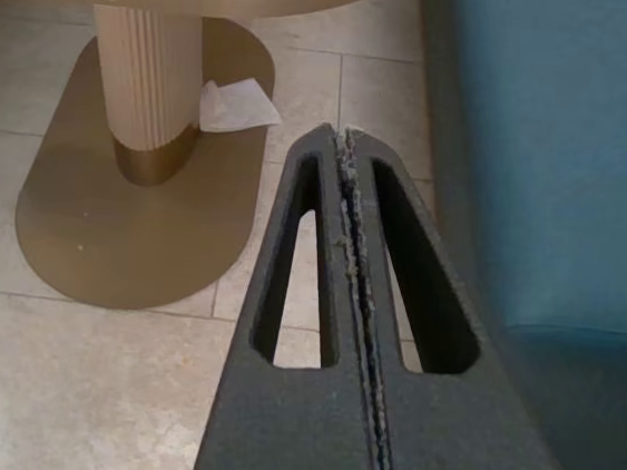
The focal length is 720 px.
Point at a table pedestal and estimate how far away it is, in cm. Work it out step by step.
Position in the image: (139, 188)
Edges: (41, 143), (258, 179)
Size in pixels = sqrt((258 - 41)^2 + (179 - 143)^2) = 220 px
Real size: about 38.3 cm
Depth = focal length * real size / size in pixels = 720 * 38.3 / 220 = 125.3 cm
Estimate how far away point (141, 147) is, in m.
1.124
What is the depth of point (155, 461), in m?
0.911
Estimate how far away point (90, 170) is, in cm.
119.8
